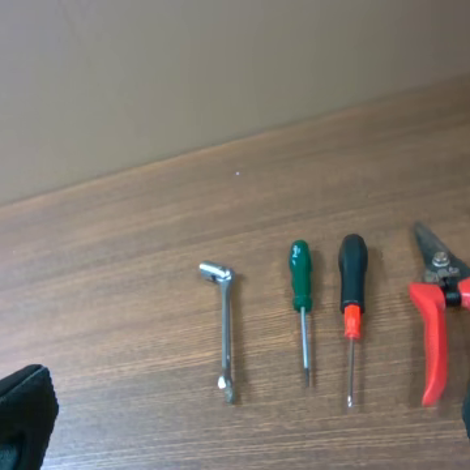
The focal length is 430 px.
Is the direct distance between the green-handled screwdriver at pixel (299, 250) and the gripper's fingertips at most 5 inches?

no

The pliers at pixel (453, 287) is fixed in place; which horizontal direction should the green-handled screwdriver at pixel (299, 250) be shifted to reach it?

right

